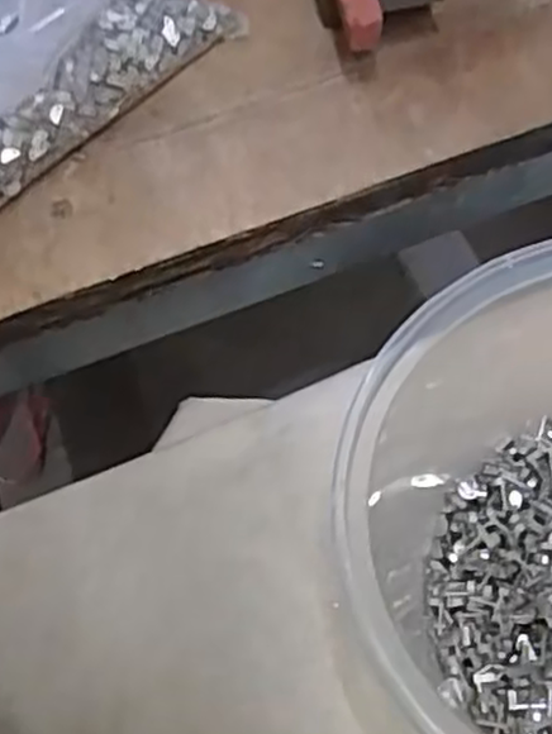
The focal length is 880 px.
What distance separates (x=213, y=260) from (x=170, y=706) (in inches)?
5.46

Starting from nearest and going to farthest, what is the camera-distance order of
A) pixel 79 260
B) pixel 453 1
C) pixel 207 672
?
pixel 207 672, pixel 79 260, pixel 453 1

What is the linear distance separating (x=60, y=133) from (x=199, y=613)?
16.3 cm

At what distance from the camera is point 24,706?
0.779ft

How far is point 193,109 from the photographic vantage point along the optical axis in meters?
0.316

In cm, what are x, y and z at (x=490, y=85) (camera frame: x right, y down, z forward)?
(7.3, -9.4, 30.3)

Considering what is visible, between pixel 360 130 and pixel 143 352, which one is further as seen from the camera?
pixel 143 352

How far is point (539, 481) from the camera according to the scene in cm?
23.9

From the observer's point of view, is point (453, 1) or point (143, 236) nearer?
point (143, 236)

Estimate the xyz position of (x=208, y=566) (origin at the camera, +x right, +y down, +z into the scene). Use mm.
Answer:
(-20, 58, 254)

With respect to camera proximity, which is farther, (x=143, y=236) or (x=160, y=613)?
(x=143, y=236)

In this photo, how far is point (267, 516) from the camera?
26.1 centimetres

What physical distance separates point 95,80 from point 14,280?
0.074m

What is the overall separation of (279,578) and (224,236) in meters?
0.110

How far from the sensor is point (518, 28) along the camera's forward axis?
0.316 metres

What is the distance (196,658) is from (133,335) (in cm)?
13.9

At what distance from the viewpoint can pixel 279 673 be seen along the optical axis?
235mm

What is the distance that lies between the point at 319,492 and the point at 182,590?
0.161ft

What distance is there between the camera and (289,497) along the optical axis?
263 mm

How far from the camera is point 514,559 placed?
231 mm

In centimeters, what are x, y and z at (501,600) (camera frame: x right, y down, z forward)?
(6.1, 6.3, 22.8)

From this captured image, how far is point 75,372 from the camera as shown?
0.343 meters

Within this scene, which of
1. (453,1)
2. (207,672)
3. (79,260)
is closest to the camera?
(207,672)
